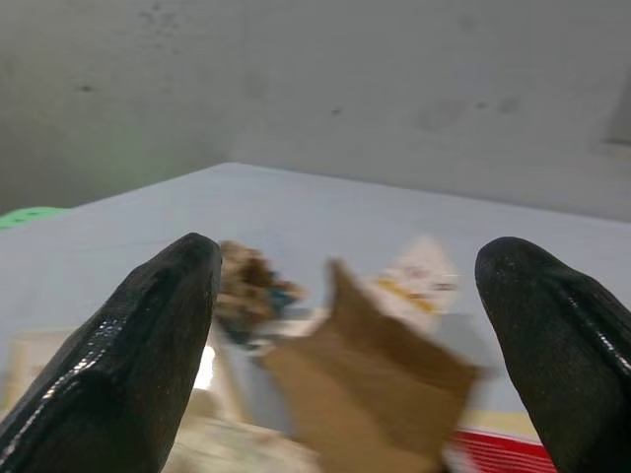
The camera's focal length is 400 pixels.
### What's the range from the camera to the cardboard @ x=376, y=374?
~21.5cm.

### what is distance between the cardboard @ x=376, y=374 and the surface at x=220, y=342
~11.3cm.

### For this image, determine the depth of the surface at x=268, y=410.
~22.2cm.

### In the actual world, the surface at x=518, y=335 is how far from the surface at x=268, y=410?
~17.3cm.

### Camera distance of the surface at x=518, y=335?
~8.3cm.

